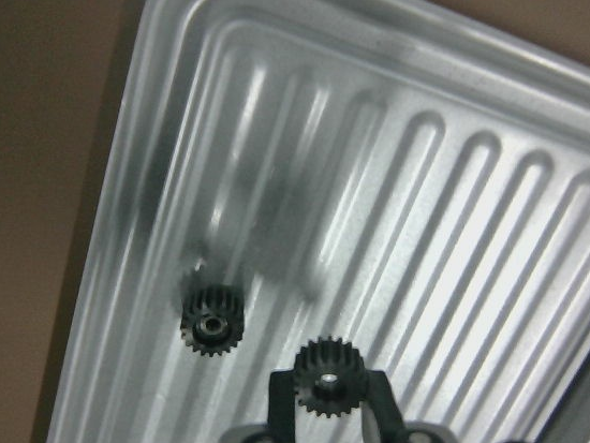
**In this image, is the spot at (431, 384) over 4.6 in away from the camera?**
Yes.

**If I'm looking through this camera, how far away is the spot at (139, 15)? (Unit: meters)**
0.144

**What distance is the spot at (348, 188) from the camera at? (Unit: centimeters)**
16.4

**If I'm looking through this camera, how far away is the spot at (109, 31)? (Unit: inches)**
5.7

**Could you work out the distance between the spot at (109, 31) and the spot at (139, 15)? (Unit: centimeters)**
1.0

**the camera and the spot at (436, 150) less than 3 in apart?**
No.

